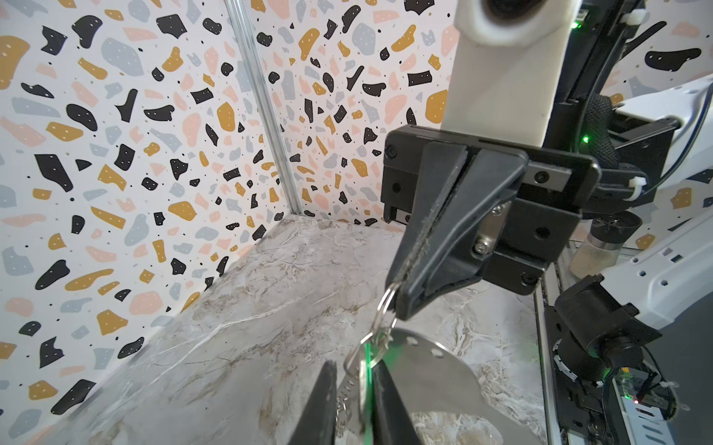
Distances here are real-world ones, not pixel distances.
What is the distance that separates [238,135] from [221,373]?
0.556m

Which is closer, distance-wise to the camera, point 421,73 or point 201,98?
point 421,73

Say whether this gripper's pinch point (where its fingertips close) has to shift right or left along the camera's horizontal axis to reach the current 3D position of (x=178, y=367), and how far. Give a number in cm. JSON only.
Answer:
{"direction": "left", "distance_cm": 33.7}

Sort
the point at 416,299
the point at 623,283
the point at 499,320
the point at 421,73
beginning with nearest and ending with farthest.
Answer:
the point at 416,299
the point at 623,283
the point at 499,320
the point at 421,73

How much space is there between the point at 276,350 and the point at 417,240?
472 millimetres

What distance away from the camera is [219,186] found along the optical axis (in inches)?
26.25

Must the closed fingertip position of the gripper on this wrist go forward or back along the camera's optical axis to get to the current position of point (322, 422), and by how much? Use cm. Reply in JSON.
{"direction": "back", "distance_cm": 2.9}

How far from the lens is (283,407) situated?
1.324 ft

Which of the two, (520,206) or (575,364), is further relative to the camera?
(575,364)

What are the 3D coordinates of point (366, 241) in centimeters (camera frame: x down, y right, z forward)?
(1.9, 4.1, 70.4)

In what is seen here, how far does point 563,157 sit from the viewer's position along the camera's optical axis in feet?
0.382

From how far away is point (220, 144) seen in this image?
653mm

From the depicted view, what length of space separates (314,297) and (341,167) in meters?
0.384

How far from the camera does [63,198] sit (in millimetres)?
421

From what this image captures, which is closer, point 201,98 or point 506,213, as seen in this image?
point 506,213

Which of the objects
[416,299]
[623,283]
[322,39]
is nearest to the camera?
[416,299]

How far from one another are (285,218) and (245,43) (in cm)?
47.3

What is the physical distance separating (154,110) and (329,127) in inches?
15.69

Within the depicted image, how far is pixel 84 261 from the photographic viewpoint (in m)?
0.454

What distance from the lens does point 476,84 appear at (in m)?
0.122

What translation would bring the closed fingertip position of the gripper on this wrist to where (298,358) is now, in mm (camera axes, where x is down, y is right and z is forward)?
(165, -99, 371)

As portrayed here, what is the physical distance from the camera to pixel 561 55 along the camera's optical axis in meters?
0.095

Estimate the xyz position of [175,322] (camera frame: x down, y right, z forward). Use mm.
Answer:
(194, -417, 588)

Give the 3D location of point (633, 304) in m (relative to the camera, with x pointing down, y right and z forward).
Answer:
(0.075, 0.326, 0.287)

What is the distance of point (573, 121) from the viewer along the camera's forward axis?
165 mm

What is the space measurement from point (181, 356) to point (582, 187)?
64.3cm

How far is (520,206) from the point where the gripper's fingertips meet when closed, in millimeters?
112
